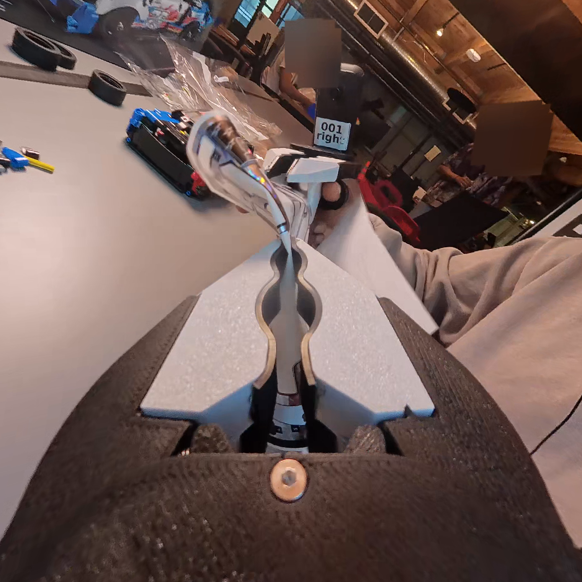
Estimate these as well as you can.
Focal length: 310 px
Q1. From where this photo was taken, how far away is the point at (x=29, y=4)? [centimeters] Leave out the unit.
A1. 37.0

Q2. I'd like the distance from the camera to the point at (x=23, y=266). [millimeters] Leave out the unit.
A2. 184

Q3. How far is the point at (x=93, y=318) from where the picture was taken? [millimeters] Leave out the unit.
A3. 191

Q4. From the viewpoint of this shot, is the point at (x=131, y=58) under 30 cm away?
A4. No

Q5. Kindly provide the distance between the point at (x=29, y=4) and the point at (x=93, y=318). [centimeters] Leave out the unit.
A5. 47.8

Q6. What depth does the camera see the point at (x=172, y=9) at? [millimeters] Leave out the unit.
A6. 506

